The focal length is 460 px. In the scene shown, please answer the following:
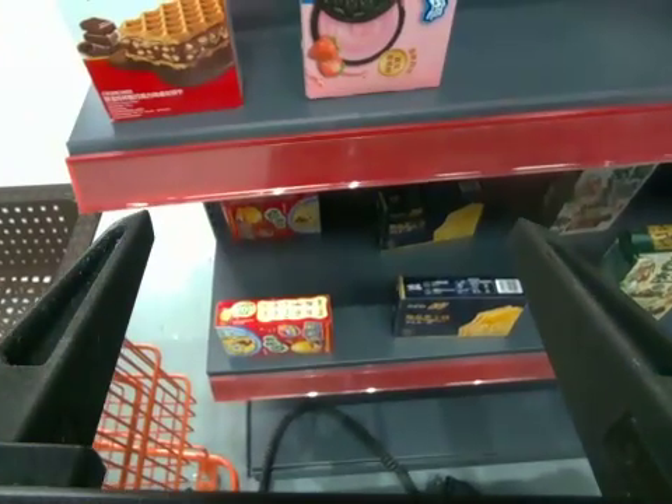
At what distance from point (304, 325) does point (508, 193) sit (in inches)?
18.02

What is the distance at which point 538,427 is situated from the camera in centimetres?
97.7

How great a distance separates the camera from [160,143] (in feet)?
0.97

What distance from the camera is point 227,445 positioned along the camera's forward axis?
105.0 centimetres

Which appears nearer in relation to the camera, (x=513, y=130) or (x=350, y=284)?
(x=513, y=130)

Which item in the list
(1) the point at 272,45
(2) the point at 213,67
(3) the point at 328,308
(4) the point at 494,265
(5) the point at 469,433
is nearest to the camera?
(2) the point at 213,67

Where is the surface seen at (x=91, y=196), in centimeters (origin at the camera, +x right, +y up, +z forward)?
(-17.1, 3.9, 30.0)

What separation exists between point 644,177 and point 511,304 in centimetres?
28.0

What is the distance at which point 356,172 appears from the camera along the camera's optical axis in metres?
0.31

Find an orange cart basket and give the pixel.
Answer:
(149, 419)

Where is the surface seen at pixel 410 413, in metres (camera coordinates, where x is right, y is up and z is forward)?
(0.162, -0.359, 1.019)

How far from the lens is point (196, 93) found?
0.976ft

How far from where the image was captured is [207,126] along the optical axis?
297mm

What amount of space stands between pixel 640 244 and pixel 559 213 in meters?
0.17

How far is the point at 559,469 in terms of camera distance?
1.00 m

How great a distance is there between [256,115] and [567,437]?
97.2 cm

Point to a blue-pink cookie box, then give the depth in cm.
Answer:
(375, 41), 28.3 cm

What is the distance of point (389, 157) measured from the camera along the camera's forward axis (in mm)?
303

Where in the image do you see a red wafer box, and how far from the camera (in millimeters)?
(157, 52), 271 millimeters
